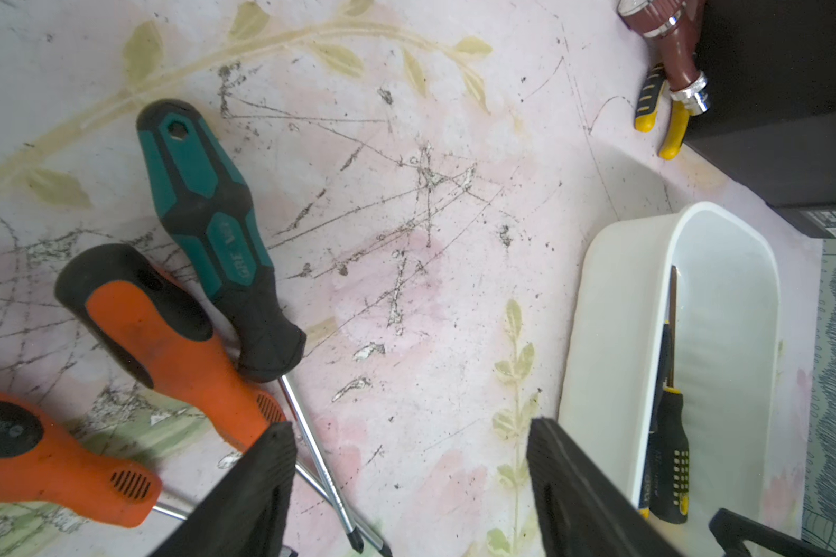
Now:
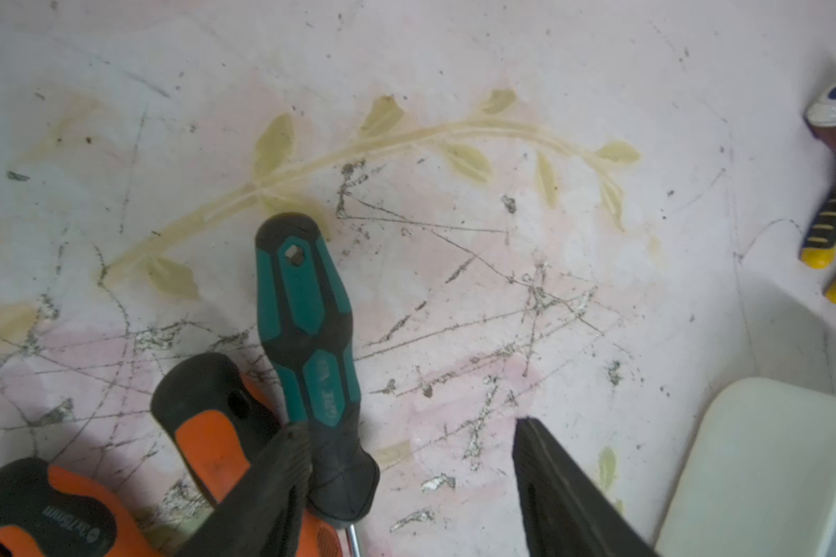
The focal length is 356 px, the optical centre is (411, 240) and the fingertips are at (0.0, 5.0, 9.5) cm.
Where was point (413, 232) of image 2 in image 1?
[301, 126]
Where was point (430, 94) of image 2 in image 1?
out of view
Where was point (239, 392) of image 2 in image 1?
[149, 271]
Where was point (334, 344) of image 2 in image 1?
[233, 209]
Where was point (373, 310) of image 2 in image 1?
[276, 201]
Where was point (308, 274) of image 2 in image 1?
[194, 145]
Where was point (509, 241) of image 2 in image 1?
[392, 129]
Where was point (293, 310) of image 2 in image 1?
[184, 177]
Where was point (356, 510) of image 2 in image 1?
[287, 360]
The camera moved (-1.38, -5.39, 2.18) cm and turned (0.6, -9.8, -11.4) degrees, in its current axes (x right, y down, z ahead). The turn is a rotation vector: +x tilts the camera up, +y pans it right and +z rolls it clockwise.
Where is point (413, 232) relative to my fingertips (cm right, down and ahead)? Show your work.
In image 1: (301, 126)
Lens distortion: small
Corrected for the turn = (301, 126) rotated by (-0.6, 9.8, 11.4) degrees = (388, 121)
Shift in y = 121 − 232 = -111 px
Pixels from centre = 121 − 240 = -119 px
Depth = (focal length × move down − pixels from centre × move ahead) / shift = (356 × (-5.39) − (-119) × 2.18) / (-111) = (-1918.84 − (-259.42)) / (-111) = -1659.42 / (-111) = 14.9 cm
Right of the camera = (x − centre x) × depth / focal length = (413 − 411) × 14.9 / 356 = 0.1 cm
Down from the camera = (y − centre y) × depth / focal length = (232 − 240) × 14.9 / 356 = -0.3 cm
Offset = (right, down, depth) − fingertips = (0.1, -0.3, 14.9) − (0.0, 5.0, 9.5) = (0.1, -5.3, 5.4) cm
Would the fingertips close on that exact spot? no
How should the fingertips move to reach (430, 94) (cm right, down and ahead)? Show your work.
In image 1: out of view, so can't triangulate
Estimated depth ≈ 15.8 cm
Right of the camera ≈ 0.9 cm
Down from the camera ≈ -6.1 cm
Offset = (right, down, depth) − fingertips = (0.9, -6.1, 15.8) − (0.0, 5.0, 9.5) = (0.9, -11.1, 6.3) cm
Would the fingertips close on that exact spot? no
